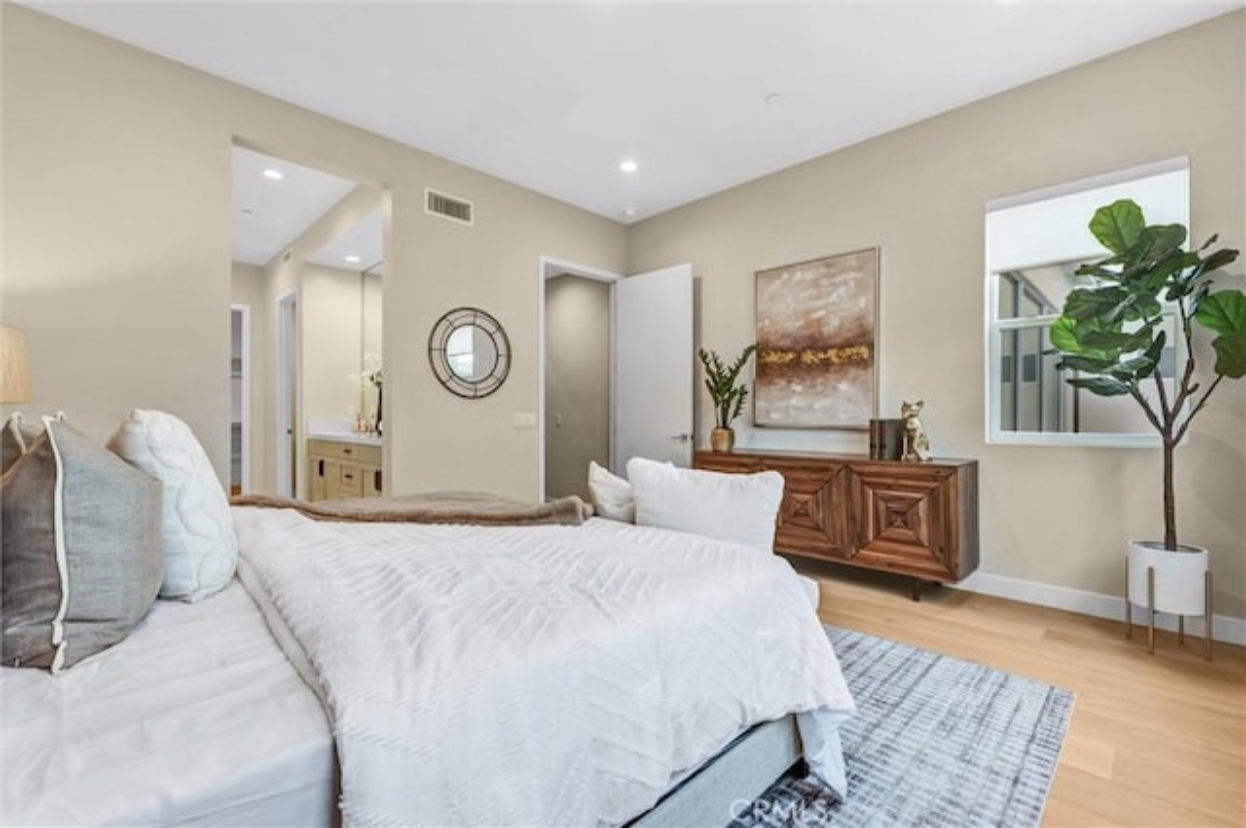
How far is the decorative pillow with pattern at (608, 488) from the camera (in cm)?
208.0
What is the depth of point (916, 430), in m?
3.270
